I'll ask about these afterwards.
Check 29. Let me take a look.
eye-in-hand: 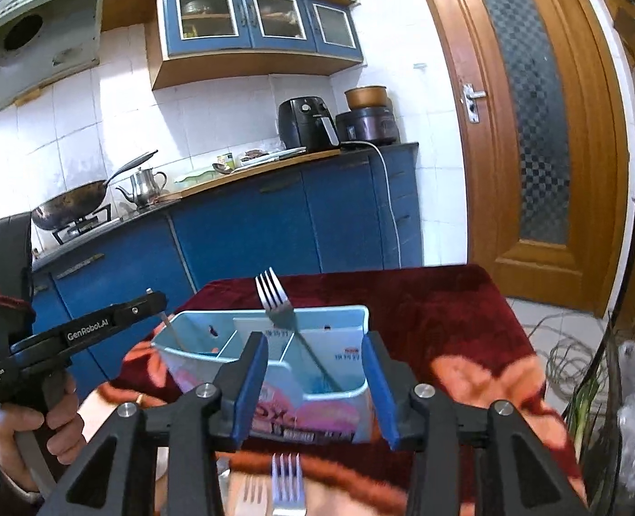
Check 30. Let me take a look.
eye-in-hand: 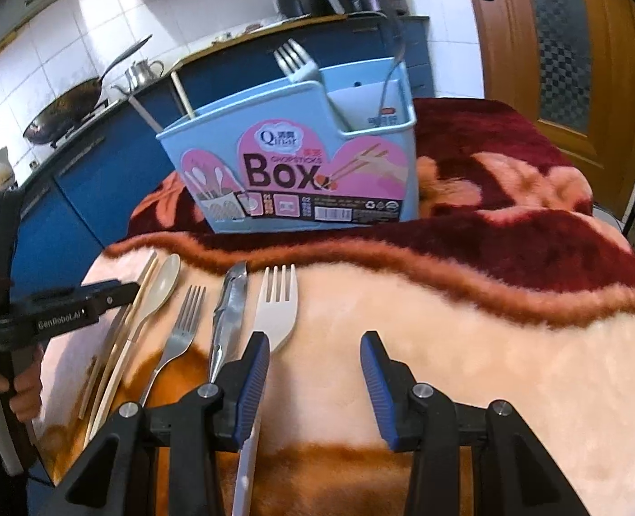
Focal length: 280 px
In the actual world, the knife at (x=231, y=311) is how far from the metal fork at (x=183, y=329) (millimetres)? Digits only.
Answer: 40
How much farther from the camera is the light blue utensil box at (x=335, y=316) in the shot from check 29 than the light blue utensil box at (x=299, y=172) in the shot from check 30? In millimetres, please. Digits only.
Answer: 45
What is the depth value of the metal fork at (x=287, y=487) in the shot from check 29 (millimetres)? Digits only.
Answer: 164
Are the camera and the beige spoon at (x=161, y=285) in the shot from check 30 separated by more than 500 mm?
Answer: No
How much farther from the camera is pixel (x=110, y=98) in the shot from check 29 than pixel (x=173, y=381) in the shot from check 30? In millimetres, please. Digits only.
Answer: 657
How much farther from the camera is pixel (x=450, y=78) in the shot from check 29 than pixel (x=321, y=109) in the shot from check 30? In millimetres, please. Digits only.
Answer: 844
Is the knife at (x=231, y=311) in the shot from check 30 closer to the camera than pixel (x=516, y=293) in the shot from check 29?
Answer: Yes
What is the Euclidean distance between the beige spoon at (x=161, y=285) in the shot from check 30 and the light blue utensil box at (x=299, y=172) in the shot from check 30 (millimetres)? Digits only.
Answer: 138
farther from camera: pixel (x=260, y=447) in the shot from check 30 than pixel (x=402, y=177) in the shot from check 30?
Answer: No
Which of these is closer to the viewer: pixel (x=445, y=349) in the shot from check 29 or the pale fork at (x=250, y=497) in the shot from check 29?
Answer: pale fork at (x=250, y=497) in the shot from check 29
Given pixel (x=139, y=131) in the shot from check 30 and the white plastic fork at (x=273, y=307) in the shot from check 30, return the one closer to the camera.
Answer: white plastic fork at (x=273, y=307) in the shot from check 30
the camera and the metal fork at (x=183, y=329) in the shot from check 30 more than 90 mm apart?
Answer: Yes
